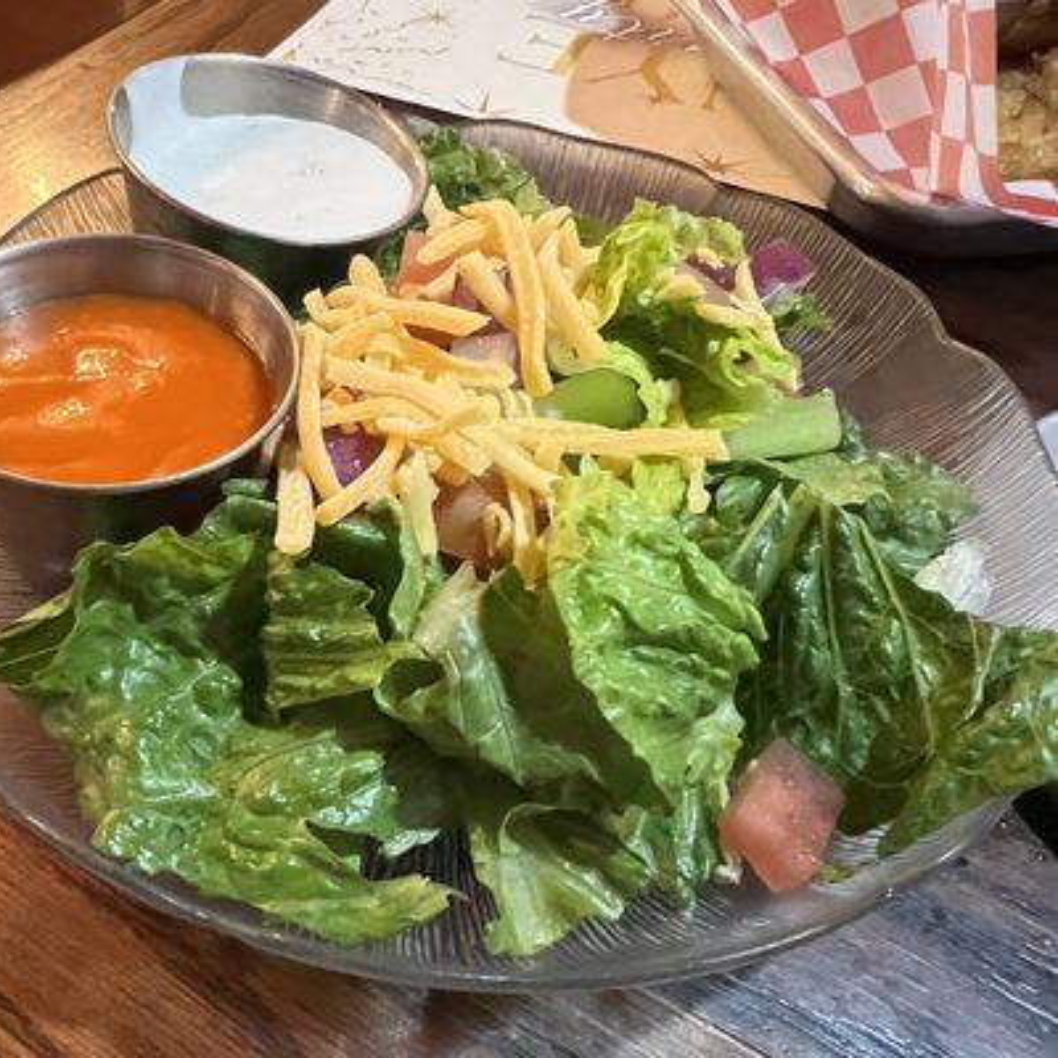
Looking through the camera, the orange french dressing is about 34.1 cm away.
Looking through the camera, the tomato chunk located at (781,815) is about 31.0 cm away.
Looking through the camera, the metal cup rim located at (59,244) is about 35.5 cm away.
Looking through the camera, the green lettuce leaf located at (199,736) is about 31.3 cm away.
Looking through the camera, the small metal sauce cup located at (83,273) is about 35.8 cm away.
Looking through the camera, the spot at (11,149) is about 44.3 cm away.
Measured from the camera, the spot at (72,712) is 30.9 cm away.
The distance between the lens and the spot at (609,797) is 30.1 cm.
